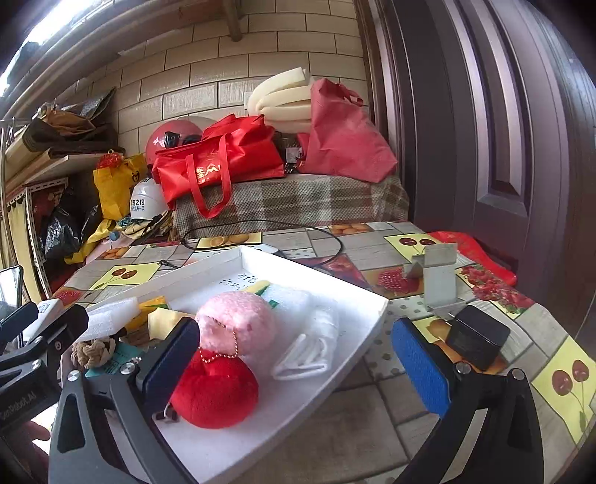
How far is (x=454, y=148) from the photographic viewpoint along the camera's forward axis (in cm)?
59.5

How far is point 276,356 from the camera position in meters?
0.169

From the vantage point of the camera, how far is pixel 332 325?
199 millimetres

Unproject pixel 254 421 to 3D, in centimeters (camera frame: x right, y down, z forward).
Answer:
(-3.1, 13.0, 14.0)

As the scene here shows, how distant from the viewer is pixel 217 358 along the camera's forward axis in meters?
0.144

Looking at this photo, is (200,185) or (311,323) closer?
(311,323)

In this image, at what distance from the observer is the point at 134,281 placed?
1.187ft

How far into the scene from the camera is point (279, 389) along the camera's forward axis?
170mm

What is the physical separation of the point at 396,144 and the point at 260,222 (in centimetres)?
54.2

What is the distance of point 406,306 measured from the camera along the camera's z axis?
27.4cm

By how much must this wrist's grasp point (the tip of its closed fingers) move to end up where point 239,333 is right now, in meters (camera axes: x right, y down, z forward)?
(-0.038, 0.017, 0.014)

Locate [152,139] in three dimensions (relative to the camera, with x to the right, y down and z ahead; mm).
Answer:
(-532, -423, 662)

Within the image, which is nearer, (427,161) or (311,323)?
(311,323)

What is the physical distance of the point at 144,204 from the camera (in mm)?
694

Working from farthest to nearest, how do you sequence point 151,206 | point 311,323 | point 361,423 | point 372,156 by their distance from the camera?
point 151,206 → point 372,156 → point 311,323 → point 361,423

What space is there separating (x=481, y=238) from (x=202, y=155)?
90.0 centimetres

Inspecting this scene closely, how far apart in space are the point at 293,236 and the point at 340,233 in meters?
0.109

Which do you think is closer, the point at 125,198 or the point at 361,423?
the point at 361,423

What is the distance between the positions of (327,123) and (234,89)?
53.8cm

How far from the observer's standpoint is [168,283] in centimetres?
28.3

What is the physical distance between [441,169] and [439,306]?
1.920ft

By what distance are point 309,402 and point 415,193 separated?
0.706 m

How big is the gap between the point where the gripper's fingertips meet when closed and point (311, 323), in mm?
75

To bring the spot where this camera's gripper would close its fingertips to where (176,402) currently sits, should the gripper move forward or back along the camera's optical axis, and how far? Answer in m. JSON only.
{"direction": "back", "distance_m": 0.019}

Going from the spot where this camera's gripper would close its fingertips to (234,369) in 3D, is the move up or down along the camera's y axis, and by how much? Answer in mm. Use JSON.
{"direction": "down", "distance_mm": 44}

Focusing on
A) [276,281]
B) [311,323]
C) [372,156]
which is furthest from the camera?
[372,156]

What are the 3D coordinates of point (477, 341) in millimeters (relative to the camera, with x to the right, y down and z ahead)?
(178, 87, 159)
